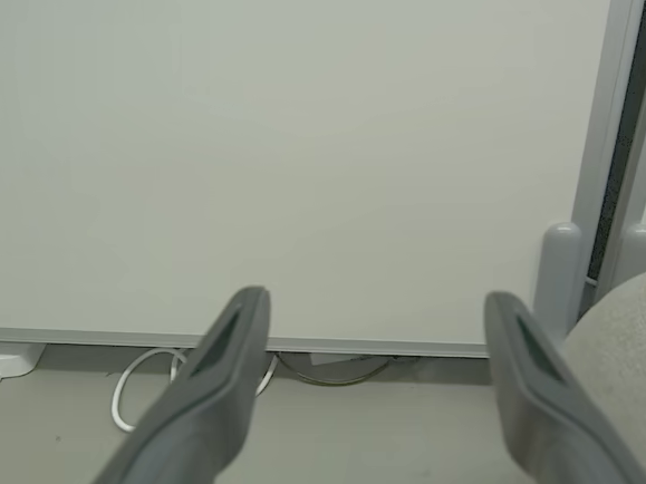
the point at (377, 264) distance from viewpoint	61.0 cm.
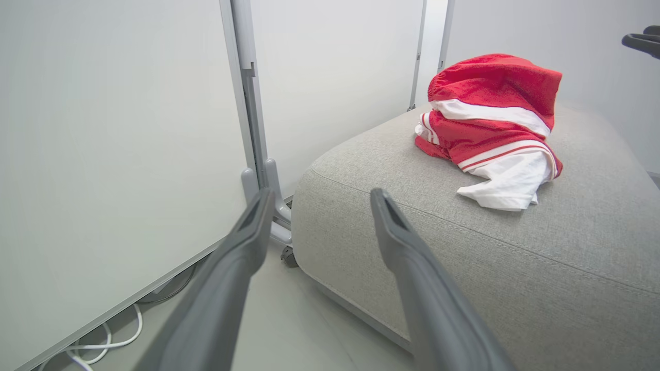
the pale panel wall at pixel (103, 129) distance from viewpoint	41.0 cm.
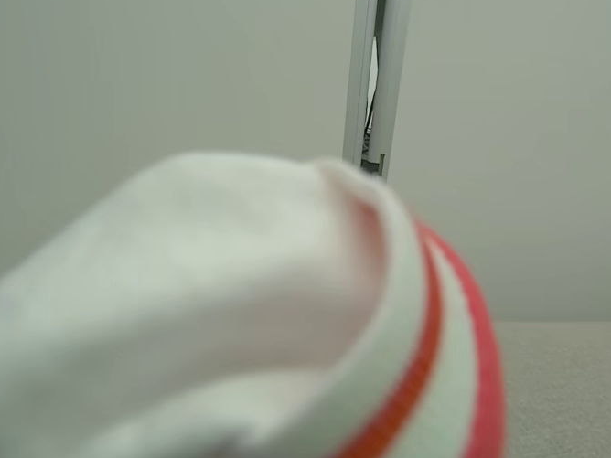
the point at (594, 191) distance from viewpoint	75.9 cm.
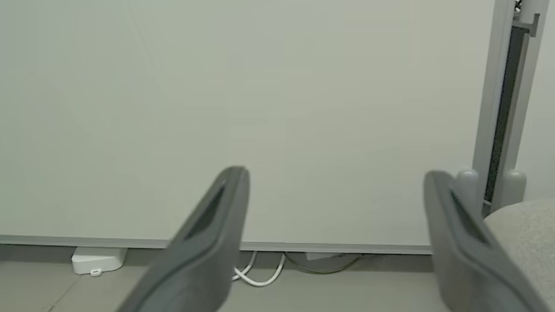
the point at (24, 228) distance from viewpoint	93.6 cm.
